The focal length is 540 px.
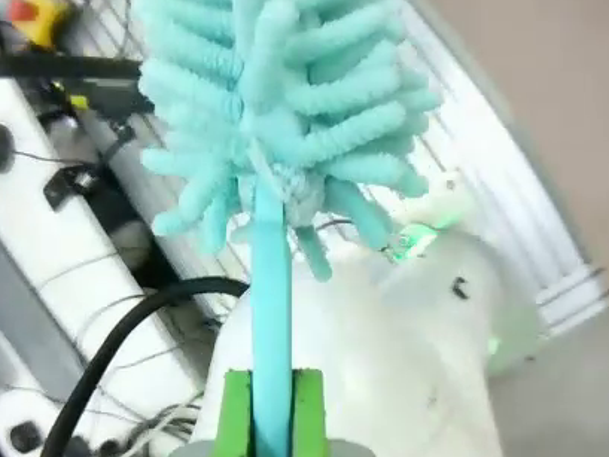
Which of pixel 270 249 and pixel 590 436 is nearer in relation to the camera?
pixel 270 249

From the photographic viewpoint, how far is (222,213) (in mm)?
136

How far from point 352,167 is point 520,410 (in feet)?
4.762

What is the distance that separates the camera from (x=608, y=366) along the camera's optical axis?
1234 millimetres

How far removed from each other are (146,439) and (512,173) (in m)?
0.624

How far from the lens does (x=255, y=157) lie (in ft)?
0.391

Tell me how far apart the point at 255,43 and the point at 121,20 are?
29.06 inches

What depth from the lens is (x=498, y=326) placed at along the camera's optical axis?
615 mm

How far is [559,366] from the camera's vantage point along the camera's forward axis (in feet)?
4.221

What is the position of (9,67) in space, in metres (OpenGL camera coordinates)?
(-0.251, 0.145, -0.403)

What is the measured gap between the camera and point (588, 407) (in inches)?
50.06

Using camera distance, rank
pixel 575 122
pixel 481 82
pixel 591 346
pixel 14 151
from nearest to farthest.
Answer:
pixel 575 122 < pixel 481 82 < pixel 14 151 < pixel 591 346

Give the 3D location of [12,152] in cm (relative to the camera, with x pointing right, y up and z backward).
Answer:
(-44.5, 12.4, -73.9)

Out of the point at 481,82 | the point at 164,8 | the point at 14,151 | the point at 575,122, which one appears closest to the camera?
the point at 164,8

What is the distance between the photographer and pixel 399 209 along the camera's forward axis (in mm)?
640

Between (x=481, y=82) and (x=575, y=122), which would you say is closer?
(x=575, y=122)

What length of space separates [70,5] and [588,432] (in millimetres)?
1573

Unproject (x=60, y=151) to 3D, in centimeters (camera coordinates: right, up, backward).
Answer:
(-36.2, 12.1, -74.3)

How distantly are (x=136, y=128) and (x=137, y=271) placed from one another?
213mm

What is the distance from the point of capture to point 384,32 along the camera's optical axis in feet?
0.405

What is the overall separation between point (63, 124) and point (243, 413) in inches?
30.83

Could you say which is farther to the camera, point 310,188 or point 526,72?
point 526,72

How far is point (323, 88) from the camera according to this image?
0.118m
